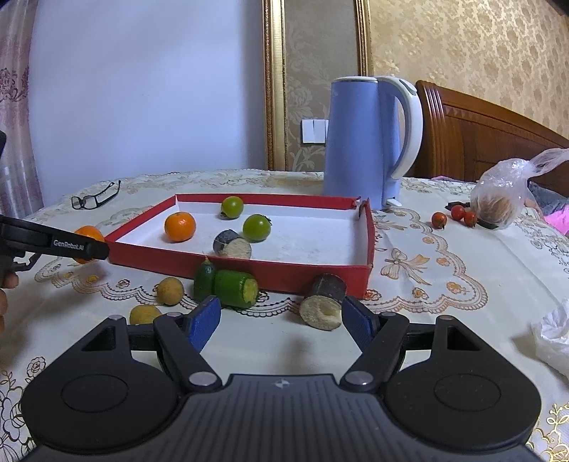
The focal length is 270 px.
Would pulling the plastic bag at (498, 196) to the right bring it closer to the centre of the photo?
no
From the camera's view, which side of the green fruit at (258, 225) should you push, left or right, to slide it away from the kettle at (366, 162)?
right
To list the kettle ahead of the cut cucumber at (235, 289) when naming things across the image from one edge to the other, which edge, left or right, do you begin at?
right
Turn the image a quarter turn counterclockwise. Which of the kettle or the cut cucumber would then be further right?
the cut cucumber
